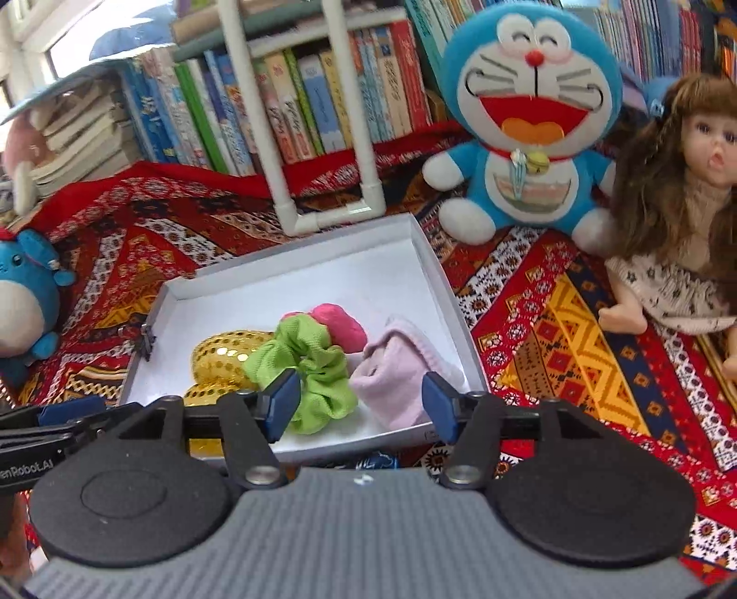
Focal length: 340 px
How far is pixel (109, 147) beyond pixel (535, 362) as seen from the camera? Round it.

about 3 inches

Is pixel (177, 246) farther from the camera than pixel (137, 183)?

yes

Please estimate how far pixel (287, 577) lies from pixel (535, 362). Round it.

about 10 inches

